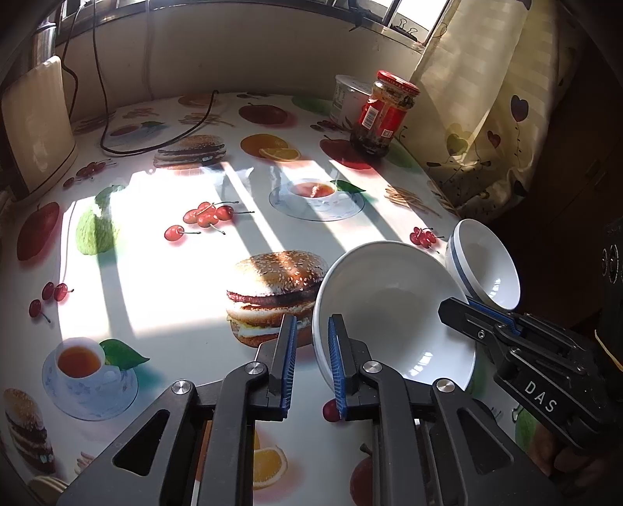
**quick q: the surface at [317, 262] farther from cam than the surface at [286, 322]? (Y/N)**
Y

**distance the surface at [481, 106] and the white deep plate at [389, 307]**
about 469 millimeters

